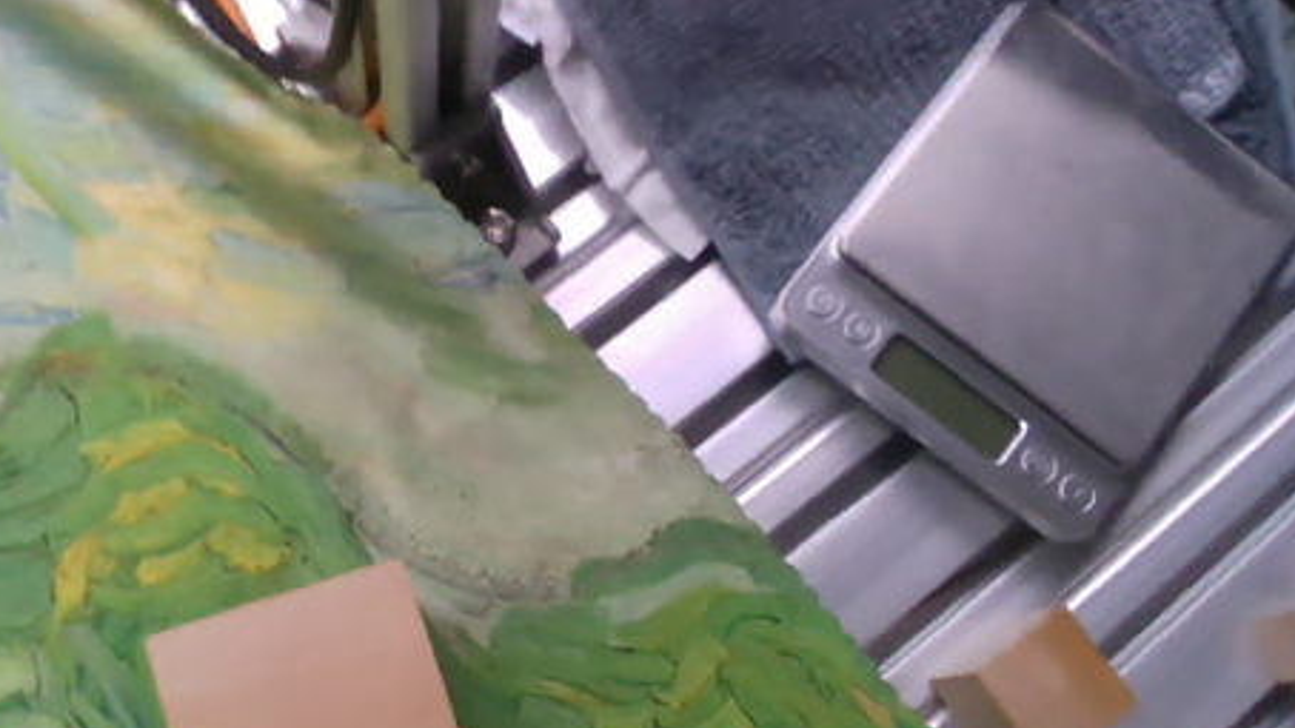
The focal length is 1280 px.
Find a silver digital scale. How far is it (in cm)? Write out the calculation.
Pixel: (1028, 284)
Edge pixels: (921, 441), (1164, 95)
Size in pixels = sqrt((1164 - 921)**2 + (441 - 95)**2) = 423 px
Real size ~ 12.3 cm
Distance from the camera = focal length * real size / size in pixels = 1280 * 12.3 / 423 = 37.2 cm
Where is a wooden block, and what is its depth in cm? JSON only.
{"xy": [298, 680], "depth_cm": 28.3}
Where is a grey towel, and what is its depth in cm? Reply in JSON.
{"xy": [774, 84], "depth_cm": 37.4}
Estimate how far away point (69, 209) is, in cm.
36.3
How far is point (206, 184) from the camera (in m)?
0.37
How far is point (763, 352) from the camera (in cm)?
37.0
